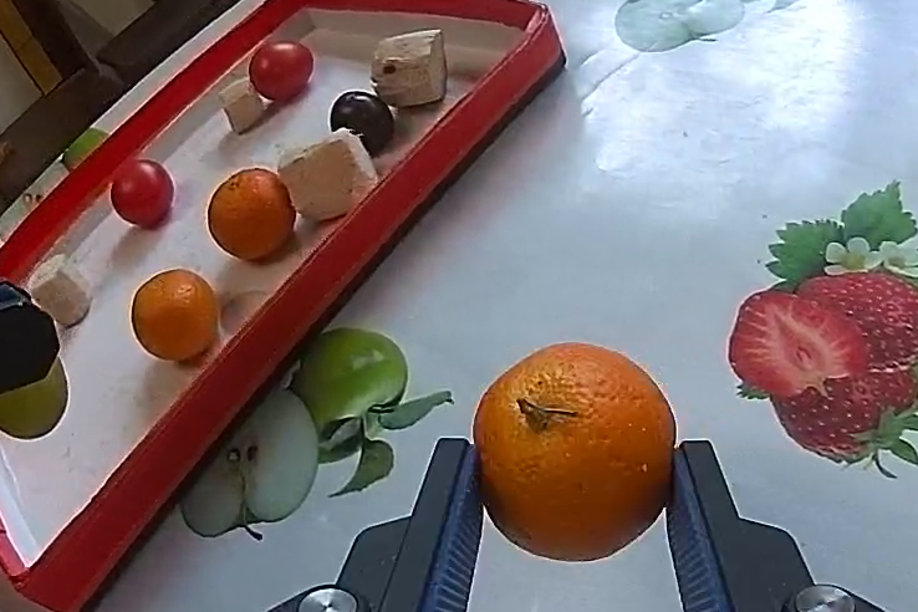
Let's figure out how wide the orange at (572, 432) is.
0.030 m
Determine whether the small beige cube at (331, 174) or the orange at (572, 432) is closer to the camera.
The orange
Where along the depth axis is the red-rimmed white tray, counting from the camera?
0.201 m
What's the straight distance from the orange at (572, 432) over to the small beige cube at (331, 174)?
0.200 m
